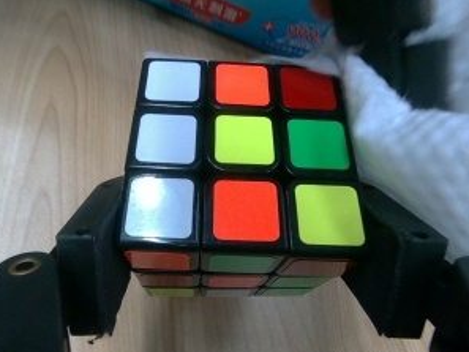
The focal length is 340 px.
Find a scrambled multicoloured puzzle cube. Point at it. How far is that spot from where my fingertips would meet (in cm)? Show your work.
Where the fingertips would meet: pixel (225, 206), depth ~ 11.2 cm
Scrambled multicoloured puzzle cube: pixel (242, 228), depth ~ 6.7 cm
Ahead = object depth - fingertip depth = 6.7 - 11.2 = -4.5 cm
Right of the fingertips ~ 0.0 cm
Down from the fingertips ~ 0.2 cm
Distance = sqrt(ahead**2 + right**2 + down**2) = sqrt((-4.5)**2 + 0.0**2 + 0.2**2) = 4.5 cm
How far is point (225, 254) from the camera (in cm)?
6.7
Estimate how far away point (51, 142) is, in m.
0.174
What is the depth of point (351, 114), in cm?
8.1
